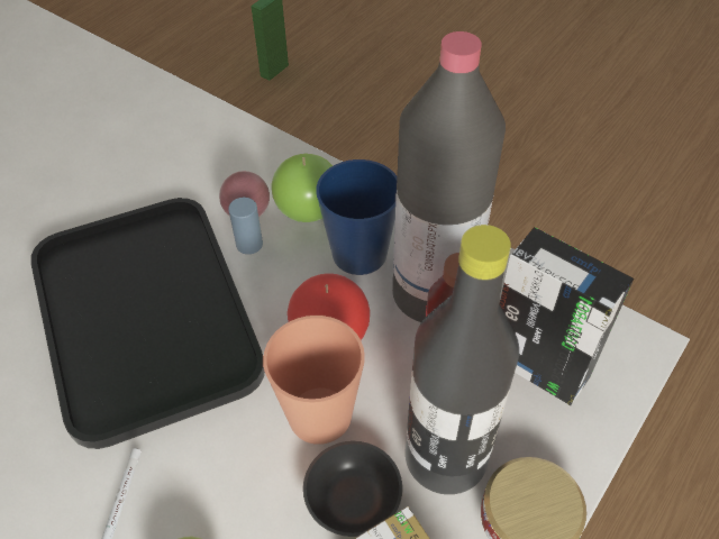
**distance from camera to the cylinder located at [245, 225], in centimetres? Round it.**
about 82 cm

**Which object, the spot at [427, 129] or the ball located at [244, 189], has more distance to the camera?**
the ball located at [244, 189]

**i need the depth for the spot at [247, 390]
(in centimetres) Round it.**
about 74 cm

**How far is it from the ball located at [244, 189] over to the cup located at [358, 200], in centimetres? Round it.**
about 13 cm

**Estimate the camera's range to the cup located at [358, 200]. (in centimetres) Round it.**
about 84 cm

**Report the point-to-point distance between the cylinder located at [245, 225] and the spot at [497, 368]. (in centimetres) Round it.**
about 37 cm

